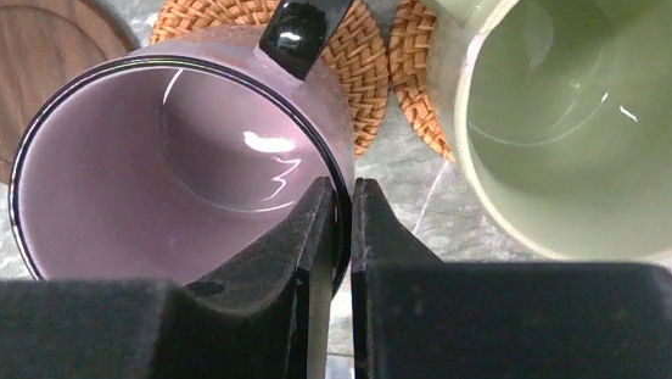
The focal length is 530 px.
> With scissors working up from the picture's bottom, which of the glossy mauve-grey ceramic mug at (163, 166) or the pale green-cream glazed mug at (621, 87) do they reach first?
the glossy mauve-grey ceramic mug
> Relative to the glossy mauve-grey ceramic mug at (163, 166), is a leftward gripper move in the camera view a move toward or away from it?
toward
> If a plan requires the glossy mauve-grey ceramic mug at (163, 166) to be left of the gripper in the camera view, is that requirement met?
yes
> Which half, top or bottom, does the pale green-cream glazed mug at (621, 87) occupy after the frame is given a three-quarter turn anticlockwise?
bottom
> Would an arrow drawn from the gripper pointing away from the pale green-cream glazed mug at (621, 87) aim to the left or right?
left
